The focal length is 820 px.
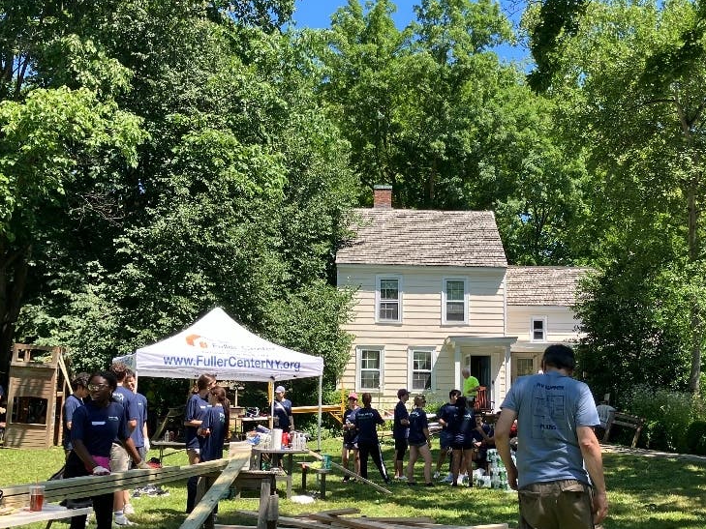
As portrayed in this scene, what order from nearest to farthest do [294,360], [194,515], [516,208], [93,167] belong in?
[194,515], [294,360], [93,167], [516,208]

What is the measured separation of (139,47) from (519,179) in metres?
22.9

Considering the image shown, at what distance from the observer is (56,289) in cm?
2326

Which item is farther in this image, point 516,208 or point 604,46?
point 516,208

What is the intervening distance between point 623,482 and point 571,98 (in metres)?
16.7

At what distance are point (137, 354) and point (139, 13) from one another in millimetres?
11625

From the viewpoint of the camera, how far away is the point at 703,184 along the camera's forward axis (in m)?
25.5

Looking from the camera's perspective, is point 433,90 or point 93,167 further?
point 433,90

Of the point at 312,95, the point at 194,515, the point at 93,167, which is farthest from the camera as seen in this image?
the point at 312,95

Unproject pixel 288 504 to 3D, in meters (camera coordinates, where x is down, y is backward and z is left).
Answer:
(3.48, -11.90, 0.93)

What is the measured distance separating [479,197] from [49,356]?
85.2ft

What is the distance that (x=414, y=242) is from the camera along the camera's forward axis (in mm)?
31656

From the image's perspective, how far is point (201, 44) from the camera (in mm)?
24892

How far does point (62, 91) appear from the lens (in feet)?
64.9

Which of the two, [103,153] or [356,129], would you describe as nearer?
[103,153]

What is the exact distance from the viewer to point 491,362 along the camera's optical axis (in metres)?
31.0

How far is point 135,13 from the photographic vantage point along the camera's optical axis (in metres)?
23.8

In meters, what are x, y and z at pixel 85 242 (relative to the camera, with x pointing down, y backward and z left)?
(-0.60, -24.39, 7.53)

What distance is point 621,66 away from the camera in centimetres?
2549

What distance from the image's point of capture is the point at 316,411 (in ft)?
83.4

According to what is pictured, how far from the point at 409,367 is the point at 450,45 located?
19759 mm

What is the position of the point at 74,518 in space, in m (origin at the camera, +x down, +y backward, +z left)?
(2.15, -7.10, 2.33)

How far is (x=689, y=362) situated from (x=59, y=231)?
19.3 m
